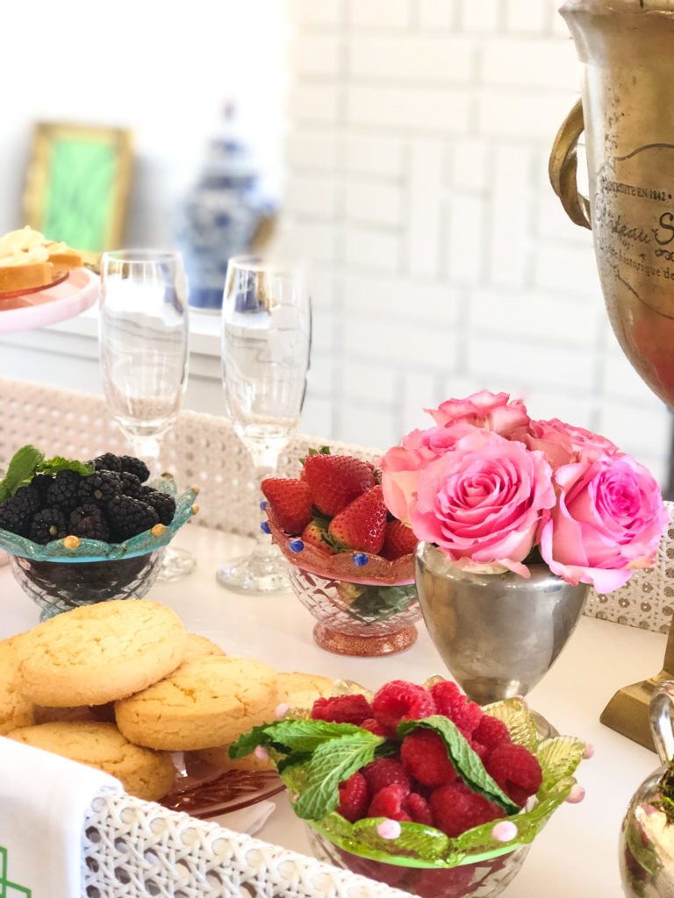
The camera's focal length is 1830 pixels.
The true length of the champagne flute at pixel (262, 388), not its pixel size, is 20.6 cm.
Measured along its longest side, the raspberry at pixel (461, 809) is about 3.2 cm.
The true width of the raspberry at pixel (461, 809) is 2.0 cm.
Between the silver loving cup at pixel (495, 623) and the champagne flute at pixel (262, 388), the one that comes first in depth is the silver loving cup.
The breadth of the silver loving cup at pixel (495, 623) is about 7.7 cm.
Edge to edge, the champagne flute at pixel (262, 388) spans 5.1 cm.
Of the pink footed glass bowl at pixel (353, 597) and the raspberry at pixel (461, 809), the one nearer the lens is the raspberry.
